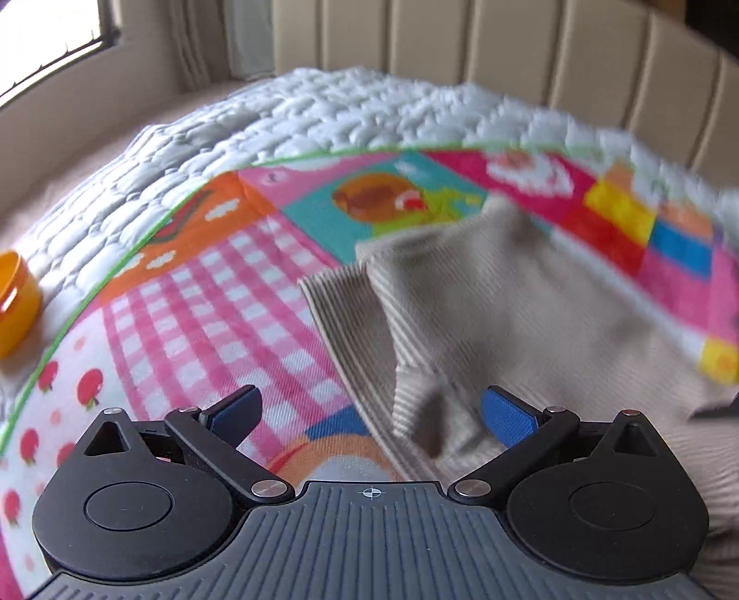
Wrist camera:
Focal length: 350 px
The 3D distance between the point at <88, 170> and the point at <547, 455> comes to one hundred twenty-one centimetres.
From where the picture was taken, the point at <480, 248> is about twenty-three centimetres away.
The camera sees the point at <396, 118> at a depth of forty-seven centimetres.
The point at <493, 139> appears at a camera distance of forty-four centimetres.
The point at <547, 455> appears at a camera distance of seven centimetres.
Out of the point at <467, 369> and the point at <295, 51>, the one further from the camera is the point at <295, 51>.
